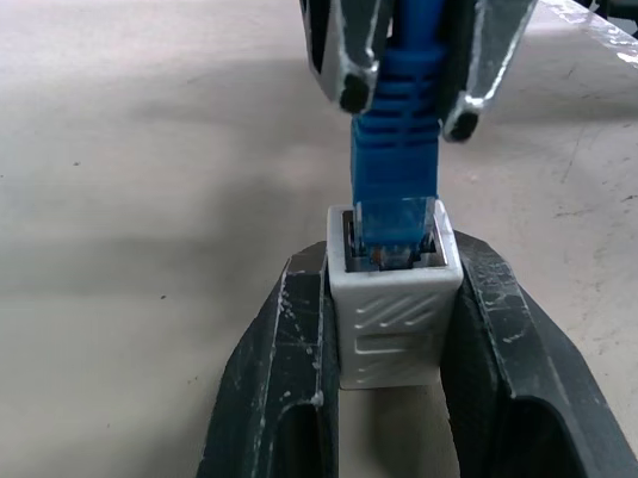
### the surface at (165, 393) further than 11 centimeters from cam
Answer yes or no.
no

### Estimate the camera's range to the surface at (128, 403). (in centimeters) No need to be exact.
8 centimeters

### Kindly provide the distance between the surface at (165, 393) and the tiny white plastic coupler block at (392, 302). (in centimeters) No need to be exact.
4 centimeters

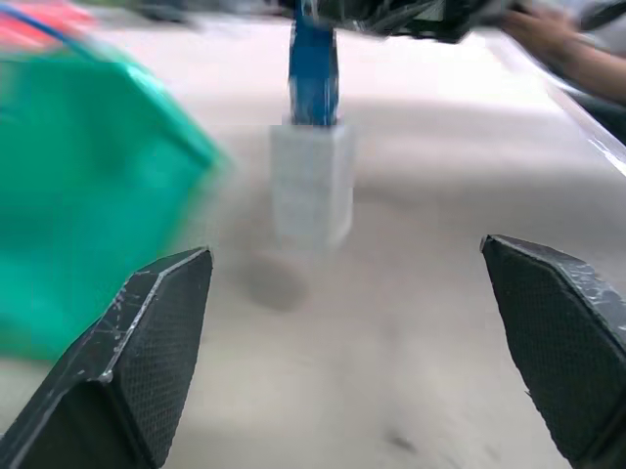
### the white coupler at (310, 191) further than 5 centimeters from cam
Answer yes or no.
yes

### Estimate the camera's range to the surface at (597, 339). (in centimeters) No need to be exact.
6 centimeters

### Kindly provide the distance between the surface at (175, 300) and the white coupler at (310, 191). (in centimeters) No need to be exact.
6 centimeters

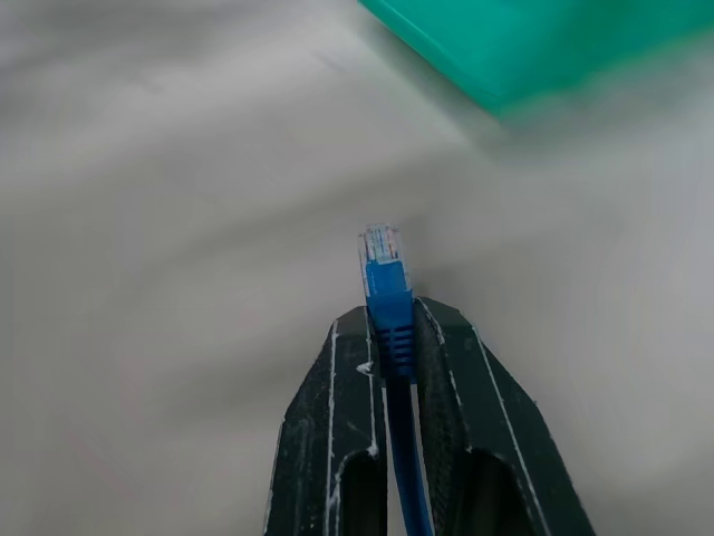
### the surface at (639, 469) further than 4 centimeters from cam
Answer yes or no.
yes

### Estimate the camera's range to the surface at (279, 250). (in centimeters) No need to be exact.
13 centimeters

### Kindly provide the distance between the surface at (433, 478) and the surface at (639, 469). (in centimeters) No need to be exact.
5 centimeters

